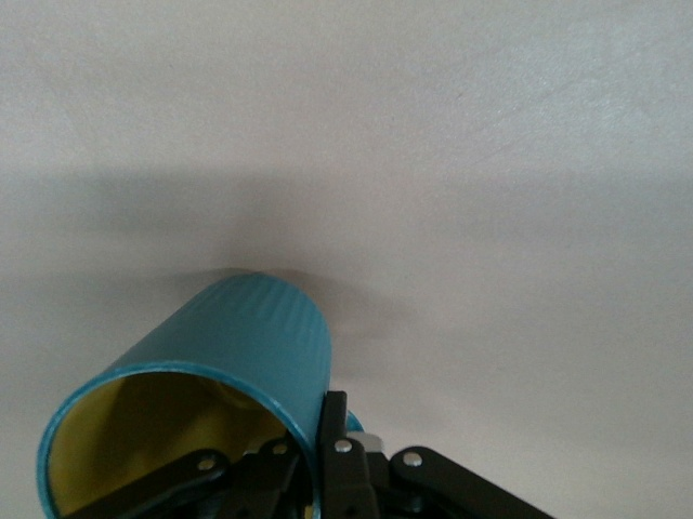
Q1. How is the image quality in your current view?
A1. The picture is dim and slightly soft and grainy, with faint shadows on the surface.

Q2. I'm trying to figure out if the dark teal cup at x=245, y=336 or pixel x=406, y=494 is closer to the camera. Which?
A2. pixel x=406, y=494

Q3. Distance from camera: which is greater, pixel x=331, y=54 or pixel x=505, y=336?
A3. pixel x=505, y=336

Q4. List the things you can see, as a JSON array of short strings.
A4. ["blue cup with yellow interior", "black gripper fingers with metal screws", "pale grey surface"]

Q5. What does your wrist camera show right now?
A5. A blue cup with a yellow inside lies tipped over on a plain pale surface, with the black gripper fingers at its rim, one of them reaching inside.

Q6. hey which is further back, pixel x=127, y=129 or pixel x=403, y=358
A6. pixel x=403, y=358

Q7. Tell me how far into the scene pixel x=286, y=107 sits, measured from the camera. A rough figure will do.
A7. approximately 19 cm

